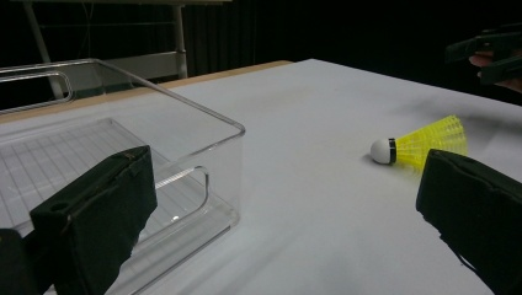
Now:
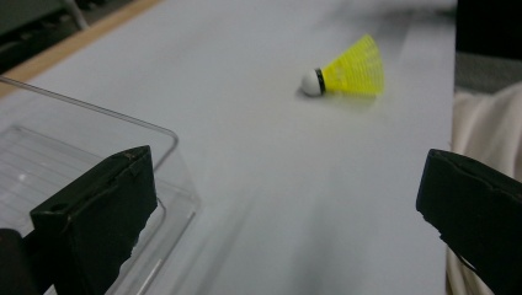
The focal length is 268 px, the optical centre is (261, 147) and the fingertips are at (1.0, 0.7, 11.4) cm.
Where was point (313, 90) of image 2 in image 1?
[382, 156]
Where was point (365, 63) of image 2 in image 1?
[445, 139]
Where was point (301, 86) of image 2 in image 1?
[370, 152]
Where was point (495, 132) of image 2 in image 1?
out of view
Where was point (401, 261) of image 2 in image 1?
out of view
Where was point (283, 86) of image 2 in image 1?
[350, 150]
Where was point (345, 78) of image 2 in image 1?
[420, 149]
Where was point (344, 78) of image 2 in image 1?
[419, 149]
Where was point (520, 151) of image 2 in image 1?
out of view
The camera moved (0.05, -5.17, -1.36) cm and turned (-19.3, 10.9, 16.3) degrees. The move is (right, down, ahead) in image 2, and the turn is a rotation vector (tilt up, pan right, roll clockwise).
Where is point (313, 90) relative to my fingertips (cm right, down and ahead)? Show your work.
Match in image 1: (382, 156)
Lens distortion: small
Corrected for the turn = (382, 156) rotated by (19.3, -10.9, -16.3) degrees = (316, 38)
Shift in y = 38 - 90 = -52 px
Pixels from centre = 38 - 147 = -109 px
Depth = (focal length × move down - pixels from centre × move ahead) / shift = (268 × (-5.17) - (-109) × (-1.36)) / (-52) = (-1385.56 - 148.24) / (-52) = -1533.8 / (-52) = 29.5 cm
Right of the camera = (x - centre x) × depth / focal length = (313 - 261) × 29.5 / 268 = 5.7 cm
Down from the camera = (y - centre y) × depth / focal length = (90 - 147) × 29.5 / 268 = -6.3 cm
Offset = (right, down, depth) - fingertips = (5.7, -6.3, 29.5) - (1.0, 0.7, 11.4) = (4.7, -7.0, 18.1) cm
If I closed now, would that point be between the fingertips? no
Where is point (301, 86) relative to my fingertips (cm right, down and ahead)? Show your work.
Match in image 1: (370, 152)
Lens distortion: small
Corrected for the turn = (370, 152) rotated by (19.3, -10.9, -16.3) degrees = (304, 37)
Shift in y = 37 - 86 = -49 px
Pixels from centre = 37 - 147 = -110 px
Depth = (focal length × move down - pixels from centre × move ahead) / shift = (268 × (-5.17) - (-110) × (-1.36)) / (-49) = (-1385.56 - 149.6) / (-49) = -1535.16 / (-49) = 31.3 cm
Right of the camera = (x - centre x) × depth / focal length = (301 - 261) × 31.3 / 268 = 4.7 cm
Down from the camera = (y - centre y) × depth / focal length = (86 - 147) × 31.3 / 268 = -7.1 cm
Offset = (right, down, depth) - fingertips = (4.7, -7.1, 31.3) - (1.0, 0.7, 11.4) = (3.7, -7.8, 19.9) cm
If I closed now, would that point be between the fingertips? no
